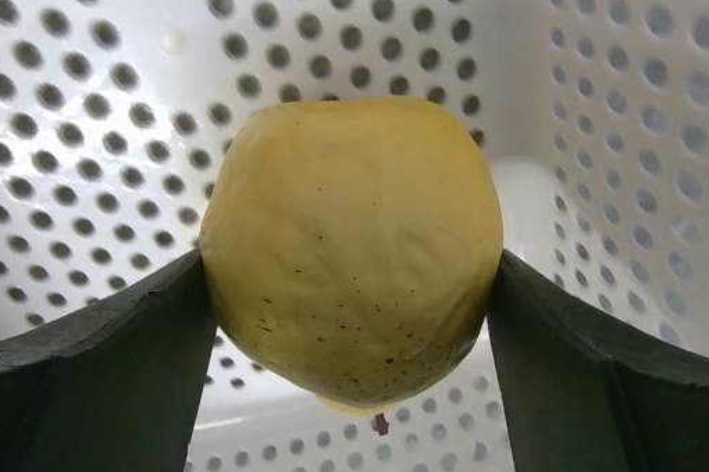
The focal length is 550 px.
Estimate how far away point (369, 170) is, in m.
0.12
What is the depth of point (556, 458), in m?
0.09
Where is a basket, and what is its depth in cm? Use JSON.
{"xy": [610, 72], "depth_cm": 13.5}
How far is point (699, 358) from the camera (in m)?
0.08
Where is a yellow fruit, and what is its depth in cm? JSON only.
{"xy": [355, 236], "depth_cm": 11.4}
